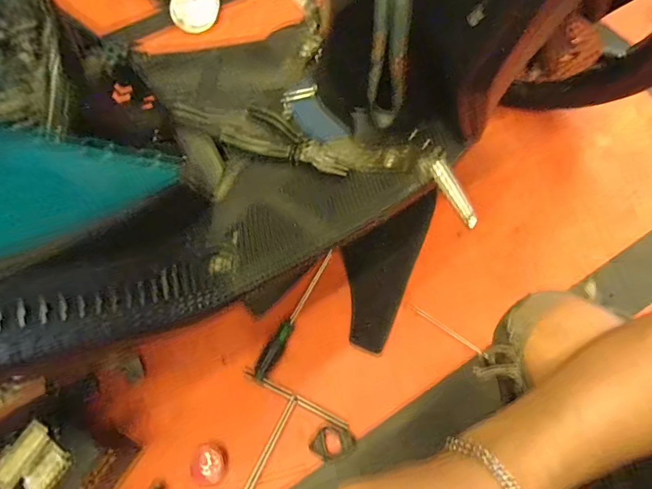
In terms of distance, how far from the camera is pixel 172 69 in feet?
2.063

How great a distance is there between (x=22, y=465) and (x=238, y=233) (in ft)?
1.603

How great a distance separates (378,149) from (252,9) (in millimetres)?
900

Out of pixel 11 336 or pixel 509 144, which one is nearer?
pixel 11 336

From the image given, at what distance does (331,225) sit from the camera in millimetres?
518

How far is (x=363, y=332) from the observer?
2.353 ft

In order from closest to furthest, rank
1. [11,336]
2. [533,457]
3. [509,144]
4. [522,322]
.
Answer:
1. [533,457]
2. [11,336]
3. [522,322]
4. [509,144]

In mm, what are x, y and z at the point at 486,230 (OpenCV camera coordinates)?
(325, -28, 773)

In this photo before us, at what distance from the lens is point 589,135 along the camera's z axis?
80.6 centimetres

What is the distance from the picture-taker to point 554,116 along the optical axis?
2.736 ft

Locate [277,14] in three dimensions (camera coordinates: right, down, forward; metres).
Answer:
(-0.141, -0.691, 1.206)

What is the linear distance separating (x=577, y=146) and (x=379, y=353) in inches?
24.15

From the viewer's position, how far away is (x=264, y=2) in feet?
3.946

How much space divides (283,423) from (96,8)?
1.729 metres

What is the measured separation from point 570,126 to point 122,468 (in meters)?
1.062

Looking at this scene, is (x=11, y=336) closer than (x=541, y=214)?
Yes

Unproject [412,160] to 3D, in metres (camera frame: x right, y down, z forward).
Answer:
(0.121, -0.117, 0.537)

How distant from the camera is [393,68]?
1.519 ft

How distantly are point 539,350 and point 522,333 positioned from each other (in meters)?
0.021

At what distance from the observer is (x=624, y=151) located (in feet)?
2.558

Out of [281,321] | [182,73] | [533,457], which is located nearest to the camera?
[533,457]

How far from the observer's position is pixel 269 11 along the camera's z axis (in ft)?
3.944

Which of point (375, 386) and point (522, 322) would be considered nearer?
point (522, 322)
